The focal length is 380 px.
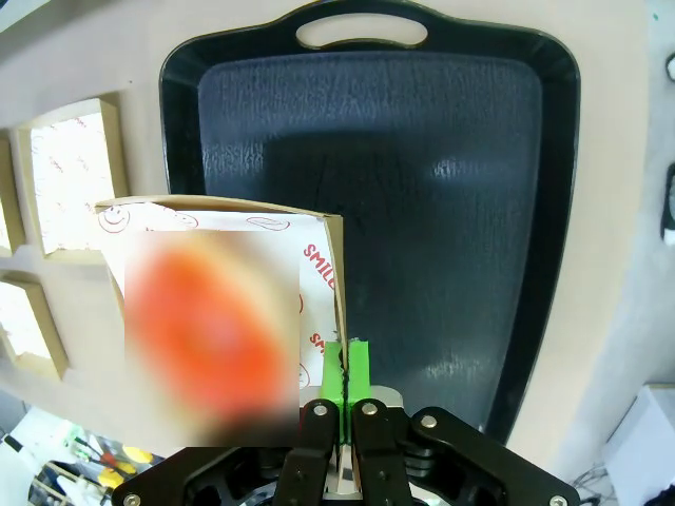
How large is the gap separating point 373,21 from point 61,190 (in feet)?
1.095

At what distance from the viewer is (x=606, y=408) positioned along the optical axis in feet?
4.312

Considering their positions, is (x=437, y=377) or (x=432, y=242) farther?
(x=437, y=377)

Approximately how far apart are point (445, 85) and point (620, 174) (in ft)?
0.504

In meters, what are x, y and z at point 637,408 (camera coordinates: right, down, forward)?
(1.372, 0.675, 1.273)

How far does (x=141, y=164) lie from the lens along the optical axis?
291 millimetres

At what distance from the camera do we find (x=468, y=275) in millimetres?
280

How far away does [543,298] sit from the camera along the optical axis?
0.256 meters

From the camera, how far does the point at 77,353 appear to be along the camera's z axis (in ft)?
1.347

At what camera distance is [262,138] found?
0.263 meters

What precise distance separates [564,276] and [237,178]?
27.0cm

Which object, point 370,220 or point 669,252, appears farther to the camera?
point 669,252

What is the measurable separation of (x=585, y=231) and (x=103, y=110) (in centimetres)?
39.7

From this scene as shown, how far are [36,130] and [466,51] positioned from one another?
0.398 meters

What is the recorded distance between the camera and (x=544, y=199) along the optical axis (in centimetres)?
24.2

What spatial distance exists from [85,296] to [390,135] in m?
0.362

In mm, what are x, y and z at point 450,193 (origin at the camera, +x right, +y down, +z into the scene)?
(79, -48, 258)

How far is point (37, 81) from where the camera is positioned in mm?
271

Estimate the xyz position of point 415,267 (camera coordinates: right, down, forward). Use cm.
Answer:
(5.8, 0.4, 28.4)

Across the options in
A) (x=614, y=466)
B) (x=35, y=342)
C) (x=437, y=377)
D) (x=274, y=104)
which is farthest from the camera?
(x=614, y=466)

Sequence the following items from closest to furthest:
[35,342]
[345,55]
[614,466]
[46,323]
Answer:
[345,55], [46,323], [35,342], [614,466]

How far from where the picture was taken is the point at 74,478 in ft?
2.630

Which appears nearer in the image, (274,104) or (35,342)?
(274,104)
